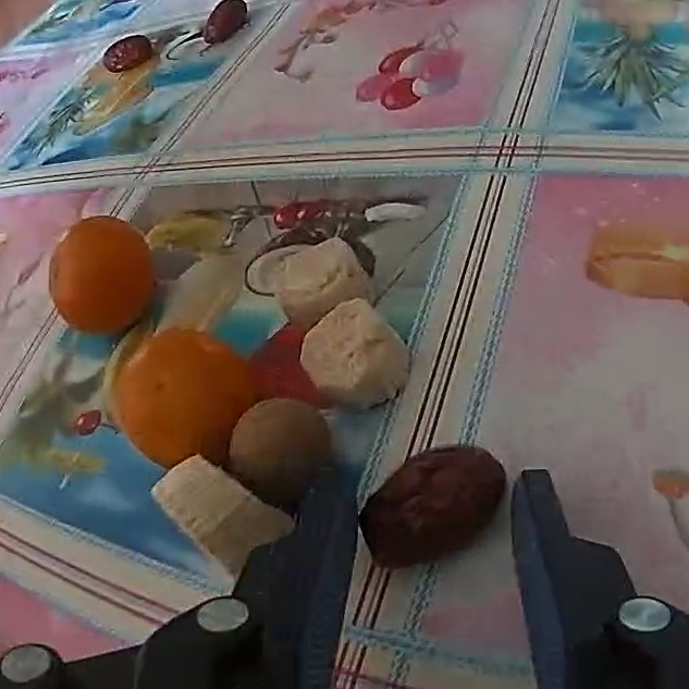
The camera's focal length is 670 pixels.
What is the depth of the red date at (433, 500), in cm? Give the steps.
Real size: about 2.1 cm
Edges: (415, 455), (455, 555)
Size in the image = sqrt((455 - 415)^2 + (555 - 455)^2) = 108 px
Distance = focal length * real size / size in the image = 670 * 2.1 / 108 = 13.0 cm
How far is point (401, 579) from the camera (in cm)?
12.6
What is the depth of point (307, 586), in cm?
8.6
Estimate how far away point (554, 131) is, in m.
0.20
